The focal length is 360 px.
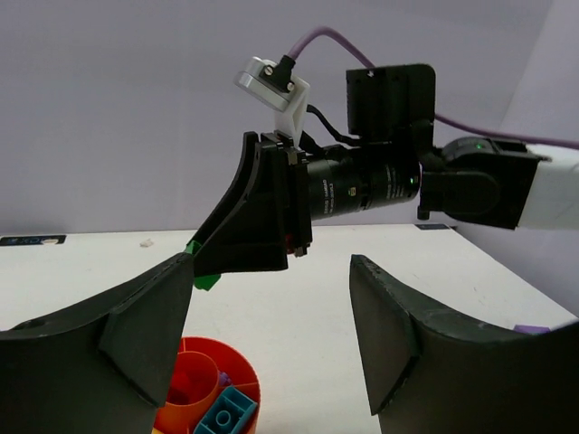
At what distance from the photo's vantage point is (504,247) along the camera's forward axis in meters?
0.935

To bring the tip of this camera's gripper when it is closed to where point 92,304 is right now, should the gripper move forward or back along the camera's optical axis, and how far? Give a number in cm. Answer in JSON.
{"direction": "back", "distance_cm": 5.8}

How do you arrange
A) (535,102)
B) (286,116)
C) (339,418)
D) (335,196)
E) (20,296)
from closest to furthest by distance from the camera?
(286,116) → (335,196) → (339,418) → (20,296) → (535,102)

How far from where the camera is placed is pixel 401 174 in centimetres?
29.7

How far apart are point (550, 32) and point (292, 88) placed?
903mm

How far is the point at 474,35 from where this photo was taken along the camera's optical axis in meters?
0.787

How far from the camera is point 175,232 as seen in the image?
31.12 inches

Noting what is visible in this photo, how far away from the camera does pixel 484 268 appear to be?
0.844m

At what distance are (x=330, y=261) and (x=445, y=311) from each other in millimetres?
696

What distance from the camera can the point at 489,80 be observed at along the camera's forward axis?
861 millimetres

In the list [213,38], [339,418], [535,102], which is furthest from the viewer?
[535,102]

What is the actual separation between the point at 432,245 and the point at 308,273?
1.261 ft

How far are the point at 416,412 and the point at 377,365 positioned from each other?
0.092ft

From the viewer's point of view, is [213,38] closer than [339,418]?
No

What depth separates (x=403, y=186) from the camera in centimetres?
30.0

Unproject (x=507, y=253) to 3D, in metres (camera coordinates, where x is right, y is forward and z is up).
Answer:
(0.593, 0.930, -0.087)

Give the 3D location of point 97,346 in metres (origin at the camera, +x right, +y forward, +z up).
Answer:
(-0.039, 0.075, -0.027)

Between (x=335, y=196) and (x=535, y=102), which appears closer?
(x=335, y=196)

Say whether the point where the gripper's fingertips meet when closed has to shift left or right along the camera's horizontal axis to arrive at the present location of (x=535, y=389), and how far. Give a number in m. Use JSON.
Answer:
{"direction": "right", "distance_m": 0.037}

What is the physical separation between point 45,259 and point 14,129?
0.765 feet

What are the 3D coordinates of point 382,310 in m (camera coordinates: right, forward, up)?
(0.027, 0.098, -0.025)

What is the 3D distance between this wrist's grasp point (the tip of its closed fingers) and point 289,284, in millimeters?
547

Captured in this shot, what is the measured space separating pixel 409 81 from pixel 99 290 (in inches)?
22.23

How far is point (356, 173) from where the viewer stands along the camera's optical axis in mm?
290

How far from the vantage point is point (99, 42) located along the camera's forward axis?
0.585 m

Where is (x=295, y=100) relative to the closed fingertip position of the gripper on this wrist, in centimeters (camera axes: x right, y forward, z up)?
(1.5, 11.0, 10.4)
